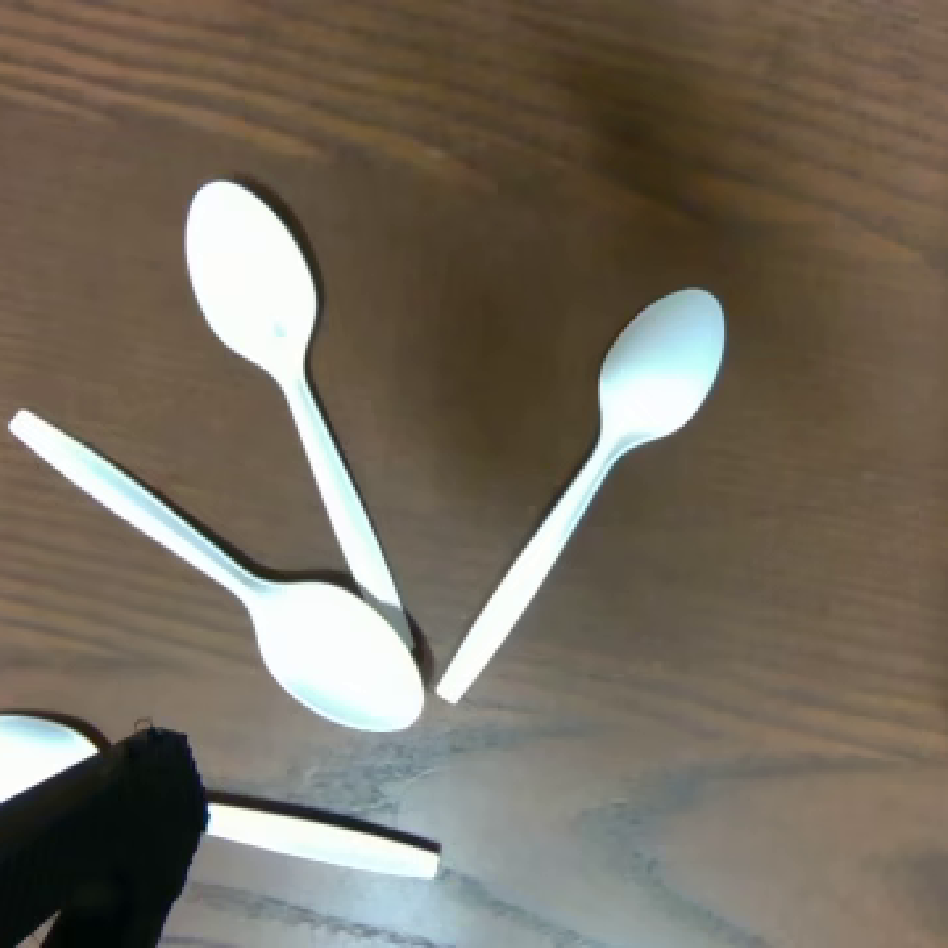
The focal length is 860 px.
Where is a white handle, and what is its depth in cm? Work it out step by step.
Position in the image: (82, 464)
Edges: (14, 416), (248, 587)
Size in the image = sqrt((248 - 14)^2 + (587 - 416)^2) = 290 px
Physical size ≈ 9.8 cm
Depth = focal length * physical size / size in the image = 860 * 9.8 / 290 = 29.1 cm
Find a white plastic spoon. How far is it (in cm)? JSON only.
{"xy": [662, 367], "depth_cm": 30.3}
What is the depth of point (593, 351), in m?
0.305
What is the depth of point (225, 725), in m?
0.282
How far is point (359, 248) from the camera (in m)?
0.301
